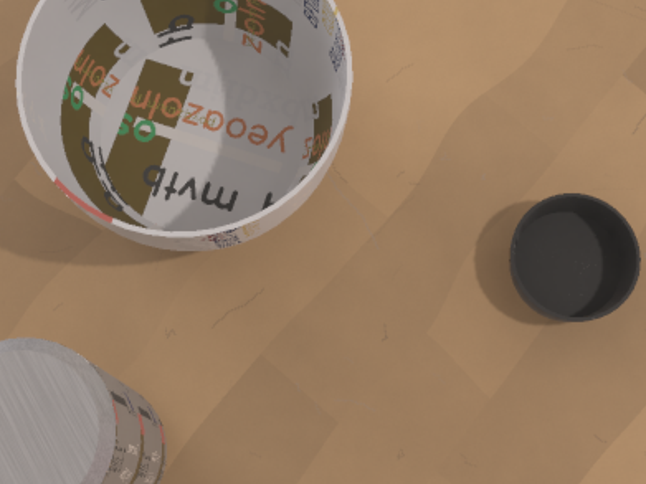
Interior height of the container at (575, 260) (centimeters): 1.7
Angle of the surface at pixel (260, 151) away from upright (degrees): 90
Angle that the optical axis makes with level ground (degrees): 78
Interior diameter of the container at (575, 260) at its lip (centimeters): 4.6
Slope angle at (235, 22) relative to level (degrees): 68
